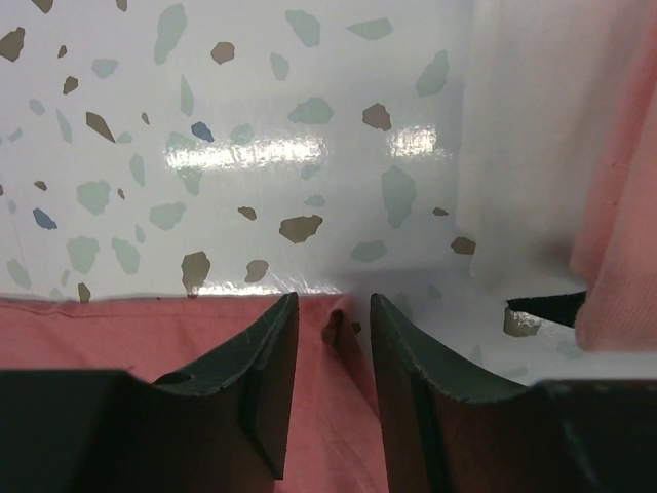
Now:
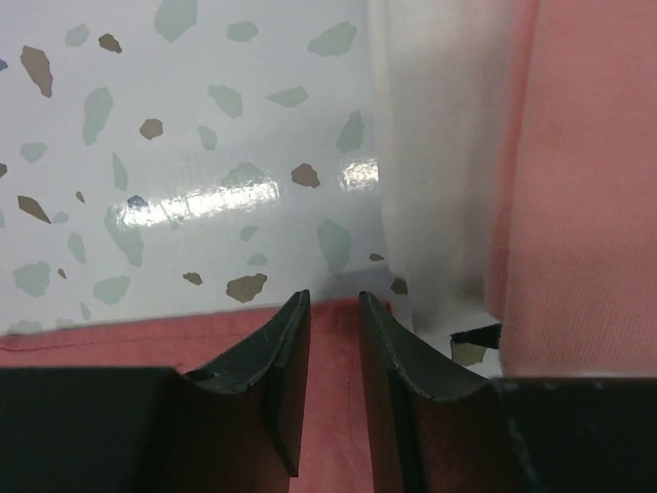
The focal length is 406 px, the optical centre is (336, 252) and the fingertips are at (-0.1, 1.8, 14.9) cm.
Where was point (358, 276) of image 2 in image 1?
[418, 230]
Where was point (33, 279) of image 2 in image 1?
[93, 197]
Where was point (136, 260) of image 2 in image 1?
[193, 188]
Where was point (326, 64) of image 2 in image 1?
out of view
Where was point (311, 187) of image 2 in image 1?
[381, 130]
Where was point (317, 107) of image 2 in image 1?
[400, 42]
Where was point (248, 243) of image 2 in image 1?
[308, 183]
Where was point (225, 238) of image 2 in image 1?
[285, 175]
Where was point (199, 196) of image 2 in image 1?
[264, 128]
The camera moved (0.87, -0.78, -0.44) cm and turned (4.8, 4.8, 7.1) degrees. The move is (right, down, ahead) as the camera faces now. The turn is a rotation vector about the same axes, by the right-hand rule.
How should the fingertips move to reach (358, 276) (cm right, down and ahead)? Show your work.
Same point in image 1: (418, 230)
Lens distortion: small
With the camera's turn undone = (418, 230) rotated by (-4.8, -4.8, -7.1) degrees = (382, 256)
Shift in x = 382 - 358 = 24 px
Pixels from centre = 382 - 336 = 46 px
Depth = (focal length * move right - pixels from centre * move ahead) / shift = (406 * 0.87 - 46 * (-0.44)) / 24 = (353.22 - (-20.24)) / 24 = 373.46 / 24 = 15.6 cm
Right of the camera = (x - centre x) * depth / focal length = (358 - 336) * 15.6 / 406 = 0.8 cm
Down from the camera = (y - centre y) * depth / focal length = (276 - 252) * 15.6 / 406 = 0.9 cm
From the fingertips = (right, down, depth) - fingertips = (0.8, 0.9, 15.6) - (-0.1, 1.8, 14.9) = (0.9, -0.9, 0.7) cm
Is that point where the fingertips would close? maybe
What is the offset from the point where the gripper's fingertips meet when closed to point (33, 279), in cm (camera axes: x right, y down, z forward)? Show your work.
Same point in image 1: (93, 197)
Lens distortion: small
With the camera's turn undone = (93, 197) rotated by (-4.8, -4.8, -7.1) degrees = (42, 263)
Shift in y = 263 - 279 = -16 px
Pixels from centre = 263 - 252 = 11 px
Depth = (focal length * move down - pixels from centre * move ahead) / shift = (406 * (-0.78) - 11 * (-0.44)) / (-16) = (-316.68 - (-4.84)) / (-16) = -311.84 / (-16) = 19.5 cm
Right of the camera ~ -14.8 cm
Down from the camera ~ 1.3 cm
From the fingertips = (right, down, depth) - fingertips = (-14.8, 1.3, 19.5) - (-0.1, 1.8, 14.9) = (-14.7, -0.5, 4.6) cm
Is that point where the fingertips would close? no
